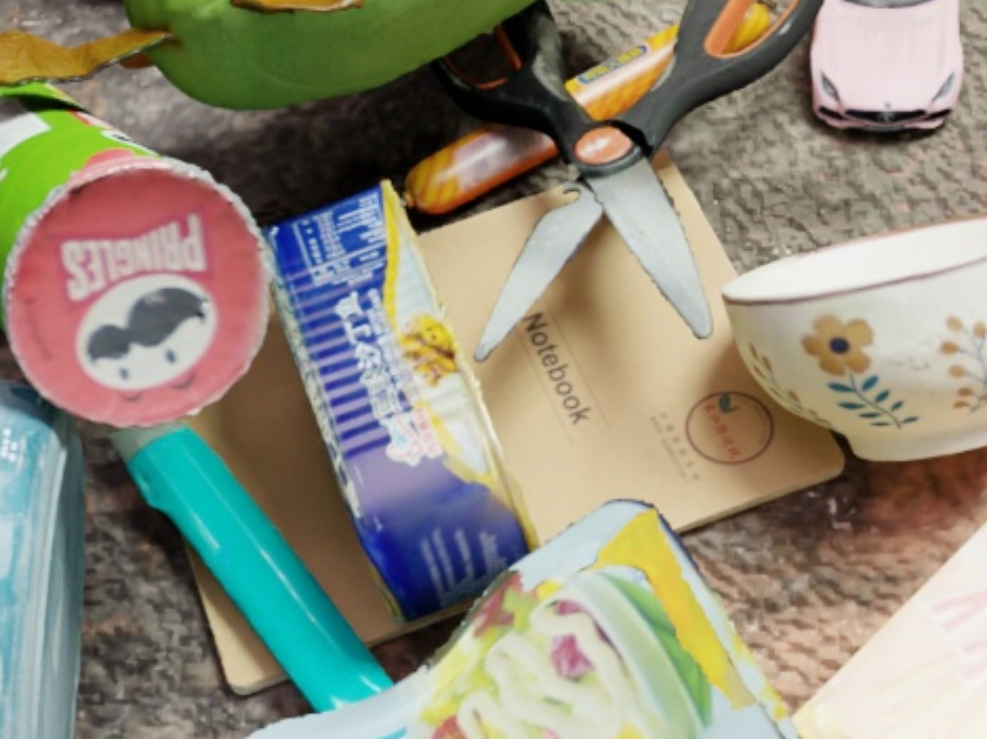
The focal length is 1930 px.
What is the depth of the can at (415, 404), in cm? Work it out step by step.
Endpoints: (317, 209), (465, 605)
Physical size ≈ 13.2 cm
Size in pixels = √((465 − 317)² + (605 − 209)²) = 423 px
Distance = focal length × physical size ÷ size in pixels = 1930 × 13.2 ÷ 423 = 60.2 cm
